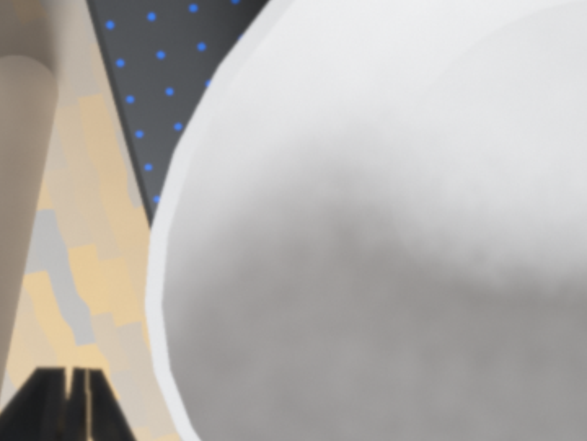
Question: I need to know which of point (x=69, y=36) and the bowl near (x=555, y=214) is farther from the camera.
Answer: Between point (x=69, y=36) and the bowl near (x=555, y=214), the more distant from the lens is point (x=69, y=36).

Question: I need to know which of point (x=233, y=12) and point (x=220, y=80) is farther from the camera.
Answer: Between point (x=233, y=12) and point (x=220, y=80), the more distant from the lens is point (x=233, y=12).

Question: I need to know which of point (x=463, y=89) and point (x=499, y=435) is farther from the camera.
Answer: Between point (x=463, y=89) and point (x=499, y=435), the more distant from the lens is point (x=499, y=435).

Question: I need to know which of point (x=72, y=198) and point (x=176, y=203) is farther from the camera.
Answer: Between point (x=72, y=198) and point (x=176, y=203), the more distant from the lens is point (x=72, y=198).

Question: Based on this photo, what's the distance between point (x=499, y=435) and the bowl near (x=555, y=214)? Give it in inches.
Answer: The Euclidean distance from point (x=499, y=435) to the bowl near (x=555, y=214) measures 2.3 inches.

